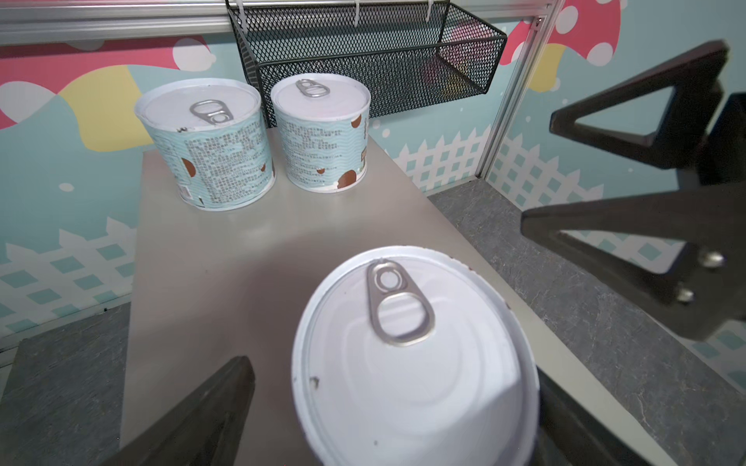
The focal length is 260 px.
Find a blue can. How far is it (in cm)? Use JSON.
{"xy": [322, 104], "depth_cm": 19.2}
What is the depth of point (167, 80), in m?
0.372
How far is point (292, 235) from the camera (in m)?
0.188
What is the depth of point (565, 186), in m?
0.687
